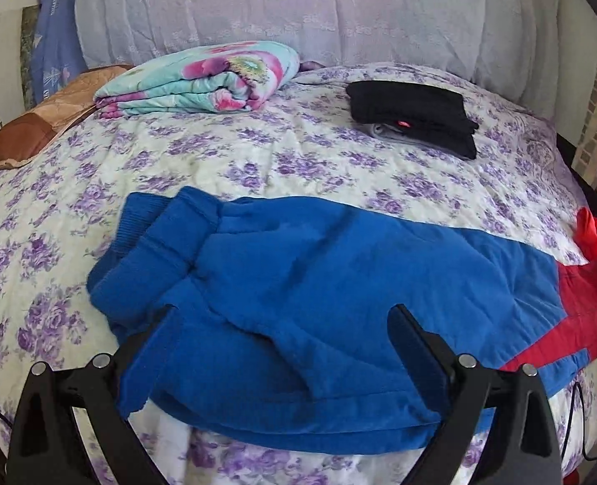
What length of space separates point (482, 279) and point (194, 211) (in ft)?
0.774

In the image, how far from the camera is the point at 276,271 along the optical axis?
0.159 meters

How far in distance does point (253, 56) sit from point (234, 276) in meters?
0.500

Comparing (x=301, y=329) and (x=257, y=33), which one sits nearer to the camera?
(x=301, y=329)

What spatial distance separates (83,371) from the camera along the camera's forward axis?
0.051 meters

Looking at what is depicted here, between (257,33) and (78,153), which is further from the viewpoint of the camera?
(257,33)

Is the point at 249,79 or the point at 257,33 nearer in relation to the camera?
the point at 249,79

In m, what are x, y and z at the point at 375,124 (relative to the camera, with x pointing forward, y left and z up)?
(0.418, -0.142, 0.212)

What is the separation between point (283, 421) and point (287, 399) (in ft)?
0.038

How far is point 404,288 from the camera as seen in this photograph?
0.561ft

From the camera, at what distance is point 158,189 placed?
234 millimetres

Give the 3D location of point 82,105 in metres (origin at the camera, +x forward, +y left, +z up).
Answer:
(0.413, 0.555, 0.355)

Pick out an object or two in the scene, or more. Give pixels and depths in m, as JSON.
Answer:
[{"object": "bed", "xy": [246, 159], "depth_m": 0.295}, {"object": "folded black garment", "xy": [412, 116], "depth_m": 0.393}, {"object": "flowered blanket", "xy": [203, 79], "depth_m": 0.395}]

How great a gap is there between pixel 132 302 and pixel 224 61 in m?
0.454

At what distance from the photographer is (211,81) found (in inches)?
15.48

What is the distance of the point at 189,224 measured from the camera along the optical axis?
143 millimetres

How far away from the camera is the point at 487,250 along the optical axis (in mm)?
206

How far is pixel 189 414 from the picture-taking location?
97mm
